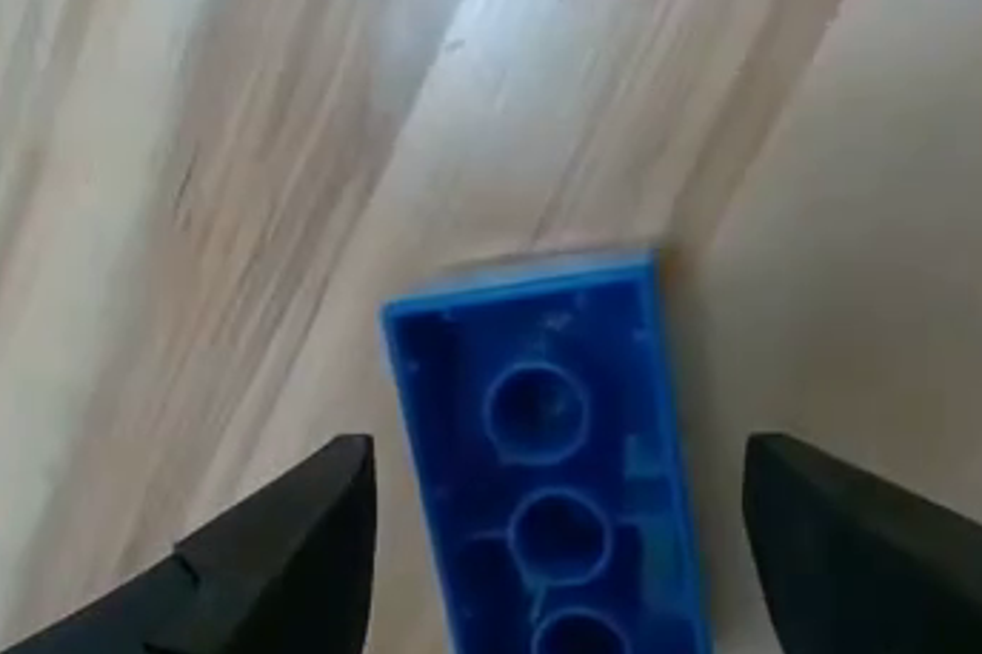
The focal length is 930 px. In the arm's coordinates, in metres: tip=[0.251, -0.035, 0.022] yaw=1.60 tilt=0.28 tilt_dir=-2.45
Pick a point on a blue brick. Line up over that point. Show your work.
Blue brick: at (558, 524)
Spot straight below the gripper: (566, 456)
Offset right in the image ≈ -0.001 m
Offset up in the image ≈ -0.010 m
Image right, in the arm's axes = (cos(yaw), sin(yaw)) = (cos(1.60), sin(1.60)) = (-0.029, 1.000)
Image up, in the arm's axes = (-sin(yaw), cos(yaw)) = (-1.000, -0.029)
Move = offset right × image right + offset up × image up = -0.001 × (-0.029, 1.000) + (-0.010) × (-1.000, -0.029) = (0.010, -0.001) m
Goal = tip + move = (0.251, -0.035) + (0.010, -0.001) = (0.261, -0.036) m
Length of the move = √(0.010² + (-0.001)²) = 0.010 m
Lined up before moving (within 0.02 m)? 0.010 < 0.02, so yes
